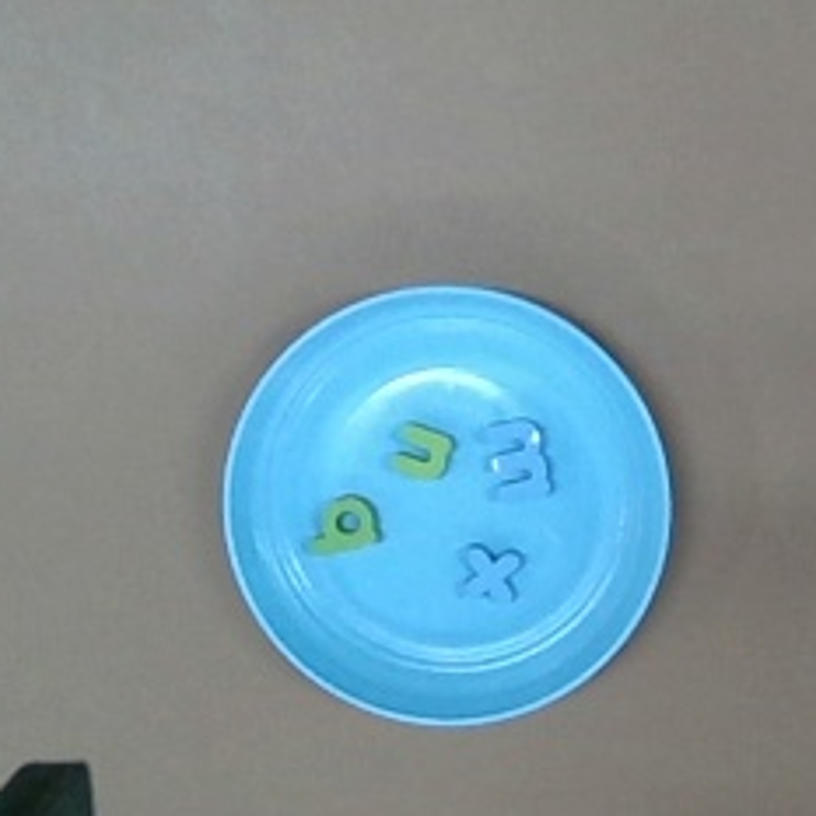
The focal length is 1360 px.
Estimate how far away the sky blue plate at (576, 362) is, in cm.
61.0
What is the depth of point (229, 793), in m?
0.645
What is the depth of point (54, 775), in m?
0.145
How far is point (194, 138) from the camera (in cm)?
61.6
